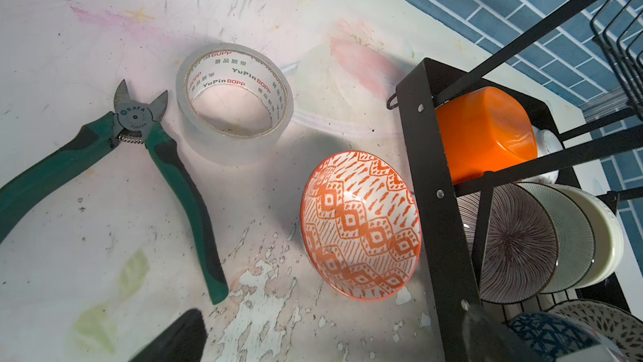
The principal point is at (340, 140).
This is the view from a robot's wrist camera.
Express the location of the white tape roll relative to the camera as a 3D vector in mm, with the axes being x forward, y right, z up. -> [241, -100, 87]
